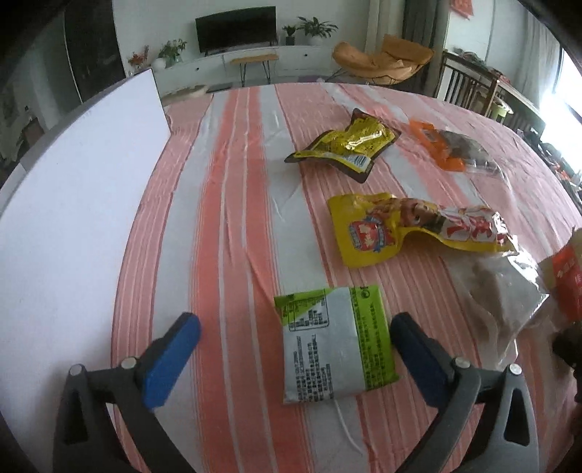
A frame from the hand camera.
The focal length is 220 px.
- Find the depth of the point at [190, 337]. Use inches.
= 3.8
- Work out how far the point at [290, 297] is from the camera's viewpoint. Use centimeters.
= 10.9
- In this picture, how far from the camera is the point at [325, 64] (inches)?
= 72.8
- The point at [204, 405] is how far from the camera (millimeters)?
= 85
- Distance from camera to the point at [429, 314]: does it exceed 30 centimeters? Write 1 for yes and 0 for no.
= 0
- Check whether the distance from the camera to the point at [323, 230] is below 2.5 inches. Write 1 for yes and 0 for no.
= 0
